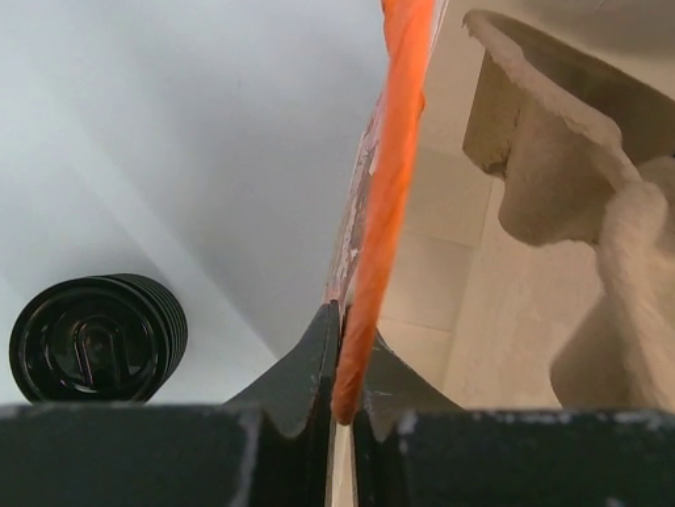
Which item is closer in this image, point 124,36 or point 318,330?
point 318,330

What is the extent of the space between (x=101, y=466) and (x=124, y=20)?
0.44m

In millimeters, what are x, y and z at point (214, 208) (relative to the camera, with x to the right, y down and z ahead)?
(-95, -35, 397)

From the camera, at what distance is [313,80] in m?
0.40

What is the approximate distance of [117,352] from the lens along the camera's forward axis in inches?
12.68

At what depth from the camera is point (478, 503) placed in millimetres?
30

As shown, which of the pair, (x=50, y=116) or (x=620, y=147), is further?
(x=50, y=116)

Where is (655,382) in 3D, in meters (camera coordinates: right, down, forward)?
(0.044, 0.018, 0.070)

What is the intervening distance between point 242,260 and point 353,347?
309mm

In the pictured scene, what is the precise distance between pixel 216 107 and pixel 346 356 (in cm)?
34.2

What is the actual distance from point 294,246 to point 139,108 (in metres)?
0.16

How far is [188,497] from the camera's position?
1.20 inches

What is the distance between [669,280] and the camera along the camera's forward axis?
0.10 m

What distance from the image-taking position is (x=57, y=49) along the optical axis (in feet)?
1.28

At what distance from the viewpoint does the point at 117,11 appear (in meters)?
0.39

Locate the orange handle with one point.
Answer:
(398, 129)

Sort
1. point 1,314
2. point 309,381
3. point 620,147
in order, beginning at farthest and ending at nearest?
point 1,314 > point 620,147 > point 309,381

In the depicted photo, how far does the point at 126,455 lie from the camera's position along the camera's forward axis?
32 millimetres
